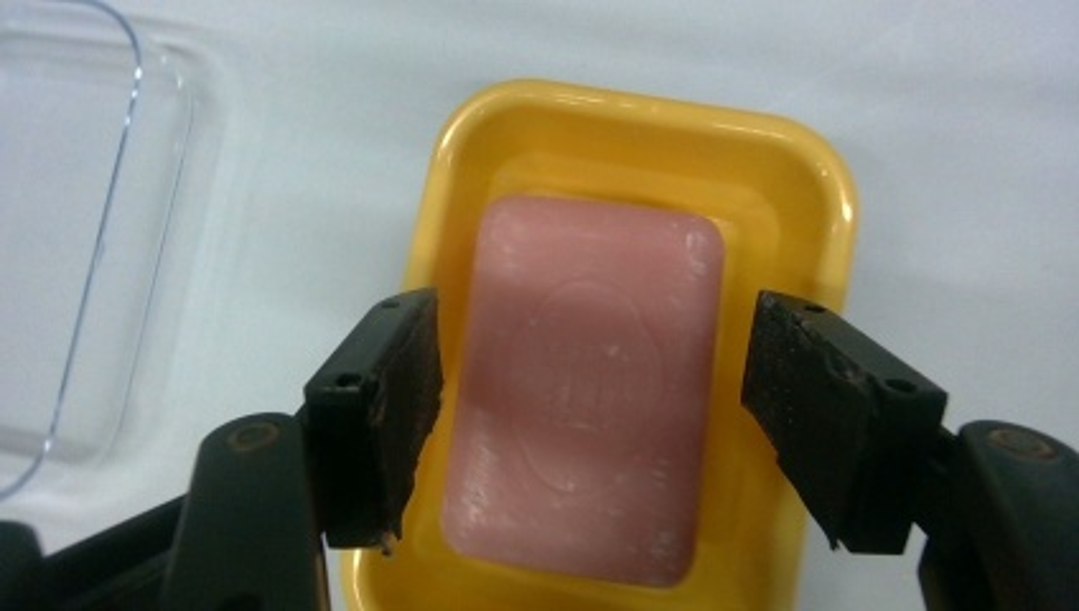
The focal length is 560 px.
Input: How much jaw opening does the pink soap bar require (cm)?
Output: approximately 4.3 centimeters
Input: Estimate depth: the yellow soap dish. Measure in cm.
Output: approximately 13.2 centimeters
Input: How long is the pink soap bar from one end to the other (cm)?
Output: approximately 7.0 centimeters
